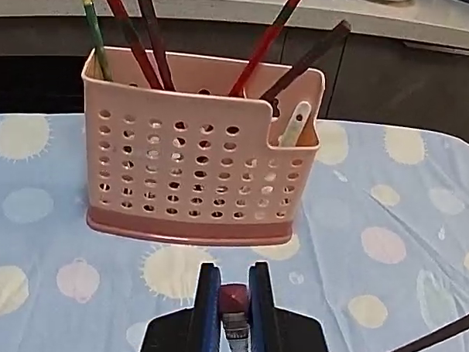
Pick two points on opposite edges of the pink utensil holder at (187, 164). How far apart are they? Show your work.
Real span ≈ 17.7 cm
Edges: (86, 138), (313, 161)
Span in the image = √((313 - 86)² + (161 - 138)²) = 228 px
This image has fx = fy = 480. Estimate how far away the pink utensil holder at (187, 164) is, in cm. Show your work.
Distance from the camera = focal length · real span / span in the image = 480 · 17.7 / 228 = 37.3 cm
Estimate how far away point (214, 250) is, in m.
0.403
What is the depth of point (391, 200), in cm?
49.5
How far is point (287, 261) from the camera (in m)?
0.404
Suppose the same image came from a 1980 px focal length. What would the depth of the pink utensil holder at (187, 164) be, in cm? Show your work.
Distance from the camera = focal length · real span / span in the image = 1980 · 17.7 / 228 = 153.7 cm
